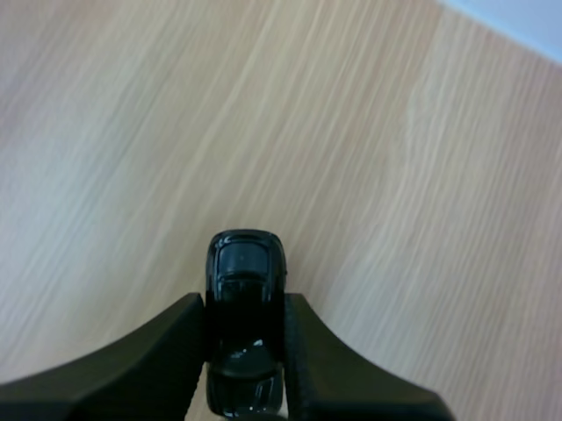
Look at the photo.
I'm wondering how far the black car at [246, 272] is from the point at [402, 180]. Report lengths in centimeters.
Looks like 8.9 cm.
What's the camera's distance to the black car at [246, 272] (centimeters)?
It's 11.1 cm away.
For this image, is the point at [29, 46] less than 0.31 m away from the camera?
yep
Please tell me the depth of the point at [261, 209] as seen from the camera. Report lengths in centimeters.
14.8 cm, roughly.
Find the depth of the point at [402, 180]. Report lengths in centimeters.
About 15.8 cm.
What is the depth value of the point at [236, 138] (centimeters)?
15.0 cm.
